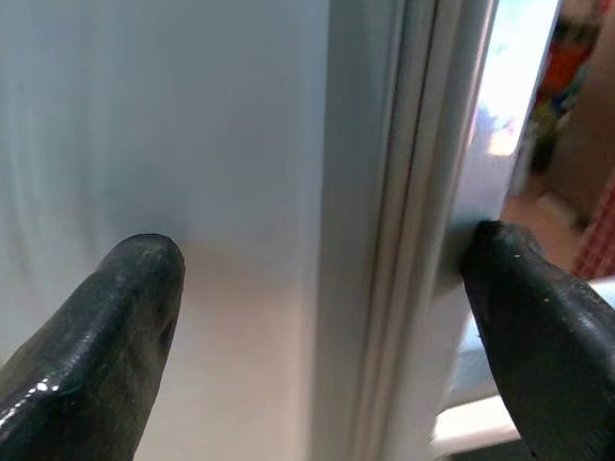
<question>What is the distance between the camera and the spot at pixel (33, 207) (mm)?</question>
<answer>about 104 mm</answer>
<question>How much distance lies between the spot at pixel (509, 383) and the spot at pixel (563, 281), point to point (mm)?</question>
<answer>about 22 mm</answer>
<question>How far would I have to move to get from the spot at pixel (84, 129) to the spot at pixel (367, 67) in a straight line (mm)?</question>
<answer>about 62 mm</answer>
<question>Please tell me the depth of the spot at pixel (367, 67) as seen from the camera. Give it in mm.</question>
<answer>about 90 mm</answer>
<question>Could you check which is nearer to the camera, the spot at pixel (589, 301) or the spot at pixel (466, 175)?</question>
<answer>the spot at pixel (589, 301)</answer>
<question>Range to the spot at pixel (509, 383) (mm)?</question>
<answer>about 83 mm</answer>
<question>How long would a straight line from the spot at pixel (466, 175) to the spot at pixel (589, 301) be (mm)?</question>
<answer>about 35 mm</answer>
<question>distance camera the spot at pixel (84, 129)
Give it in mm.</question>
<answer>about 93 mm</answer>
